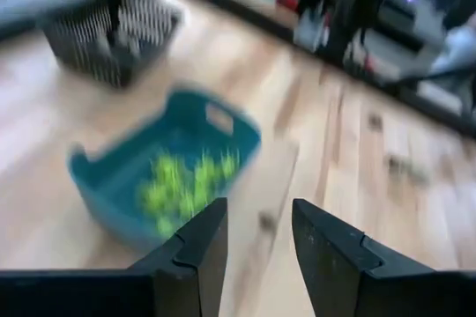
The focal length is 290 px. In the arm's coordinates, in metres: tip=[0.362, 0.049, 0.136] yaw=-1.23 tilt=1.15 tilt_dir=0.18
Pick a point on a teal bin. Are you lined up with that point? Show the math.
Teal bin: pixel (200, 127)
Going straight down, the gripper lands at: (184, 316)
Offset right in the image ≈ -0.012 m (measured parallel to the ground, though from here the point appears right of the landing spot)
Offset up in the image ≈ 0.174 m
Image right, in the arm's axes = (cos(yaw), sin(yaw)) = (cos(-1.23), sin(-1.23)) = (0.334, -0.942)
Image up, in the arm's axes = (-sin(yaw), cos(yaw)) = (0.942, 0.334)
Move = offset right × image right + offset up × image up = -0.012 × (0.334, -0.942) + 0.174 × (0.942, 0.334) = (0.160, 0.069) m
Target = tip + move = (0.362, 0.049) + (0.160, 0.069) = (0.522, 0.118) m
Length of the move = √(0.160² + 0.069²) = 0.174 m
Lined up (within 0.02 m)? 0.174 ≥ 0.02, so no
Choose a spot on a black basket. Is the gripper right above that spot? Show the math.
Black basket: pixel (96, 62)
Going straight down, the gripper lands at: (184, 316)
Offset right in the image ≈ -0.133 m
Offset up in the image ≈ 0.222 m
Image right, in the arm's axes = (cos(yaw), sin(yaw)) = (cos(-1.23), sin(-1.23)) = (0.334, -0.942)
Image up, in the arm's axes = (-sin(yaw), cos(yaw)) = (0.942, 0.334)
Move = offset right × image right + offset up × image up = -0.133 × (0.334, -0.942) + 0.222 × (0.942, 0.334) = (0.165, 0.199) m
Target = tip + move = (0.362, 0.049) + (0.165, 0.199) = (0.527, 0.248) m
Length of the move = √(0.165² + 0.199²) = 0.259 m
Lined up (within 0.02 m)? 0.259 ≥ 0.02, so no
